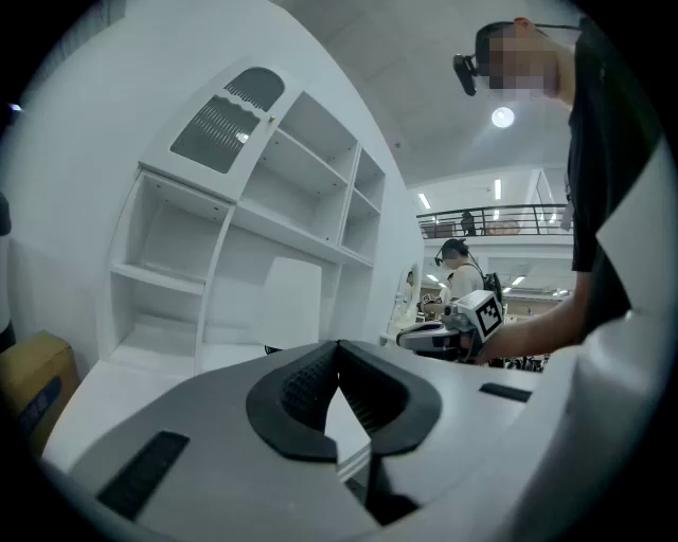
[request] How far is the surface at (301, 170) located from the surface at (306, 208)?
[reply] 8.2 in.
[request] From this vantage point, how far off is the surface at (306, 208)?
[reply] 32.3 in.
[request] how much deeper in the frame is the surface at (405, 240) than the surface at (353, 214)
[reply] 31.4 in.
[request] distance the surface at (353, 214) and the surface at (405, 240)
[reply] 41.3 in.
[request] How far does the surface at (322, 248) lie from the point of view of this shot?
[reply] 27.2 in.
